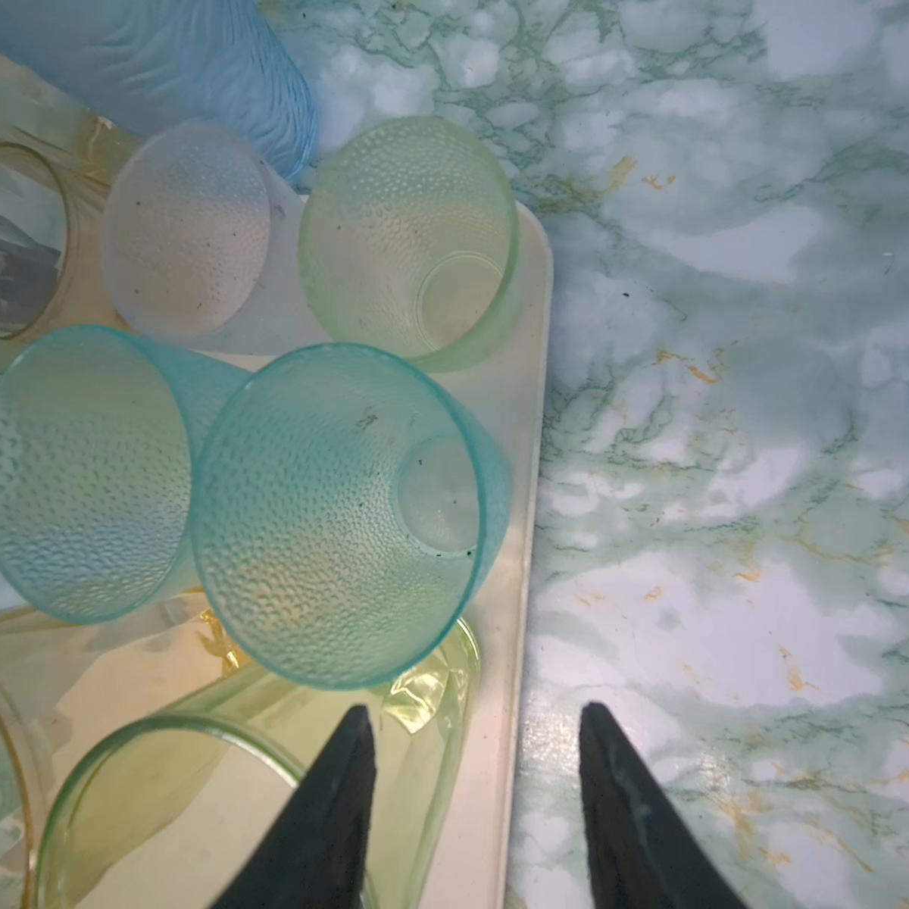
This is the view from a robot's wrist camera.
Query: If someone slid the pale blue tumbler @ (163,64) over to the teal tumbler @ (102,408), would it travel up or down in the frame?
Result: Down
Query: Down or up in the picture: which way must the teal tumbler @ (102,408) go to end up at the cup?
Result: Up
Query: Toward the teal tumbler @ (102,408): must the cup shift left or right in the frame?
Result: Left
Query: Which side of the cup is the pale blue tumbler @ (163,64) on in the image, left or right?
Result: Left
